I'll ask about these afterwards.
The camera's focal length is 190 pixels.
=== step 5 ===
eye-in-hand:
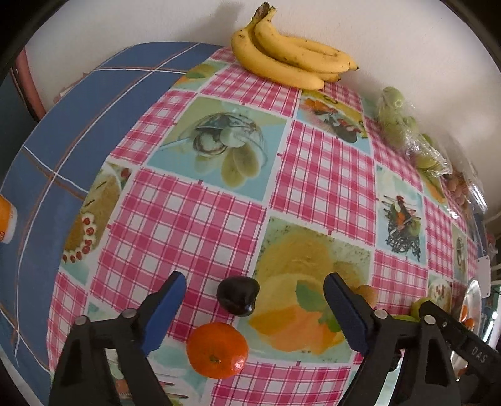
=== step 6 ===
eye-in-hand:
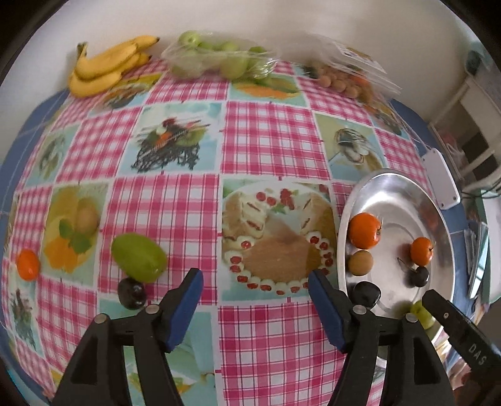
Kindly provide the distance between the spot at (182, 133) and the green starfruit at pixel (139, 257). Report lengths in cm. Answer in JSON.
{"value_cm": 15.3}
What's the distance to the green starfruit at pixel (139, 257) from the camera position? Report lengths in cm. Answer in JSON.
{"value_cm": 12.2}
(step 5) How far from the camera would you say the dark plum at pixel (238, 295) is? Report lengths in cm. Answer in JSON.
{"value_cm": 11.5}
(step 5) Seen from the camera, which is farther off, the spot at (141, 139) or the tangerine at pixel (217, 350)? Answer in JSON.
{"value": "spot at (141, 139)"}
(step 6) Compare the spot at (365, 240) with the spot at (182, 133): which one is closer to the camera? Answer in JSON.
{"value": "spot at (365, 240)"}
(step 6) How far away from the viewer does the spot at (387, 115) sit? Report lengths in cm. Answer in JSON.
{"value_cm": 29.6}
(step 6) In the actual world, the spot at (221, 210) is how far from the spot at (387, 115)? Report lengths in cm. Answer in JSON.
{"value_cm": 40.6}
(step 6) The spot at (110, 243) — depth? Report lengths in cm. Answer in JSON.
{"value_cm": 14.9}
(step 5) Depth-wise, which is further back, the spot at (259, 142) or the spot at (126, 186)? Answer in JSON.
{"value": "spot at (259, 142)"}
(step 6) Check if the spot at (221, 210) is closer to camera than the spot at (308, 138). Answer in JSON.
{"value": true}
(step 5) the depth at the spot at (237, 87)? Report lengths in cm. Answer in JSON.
{"value_cm": 21.5}
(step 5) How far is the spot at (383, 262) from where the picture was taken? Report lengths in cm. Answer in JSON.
{"value_cm": 16.9}
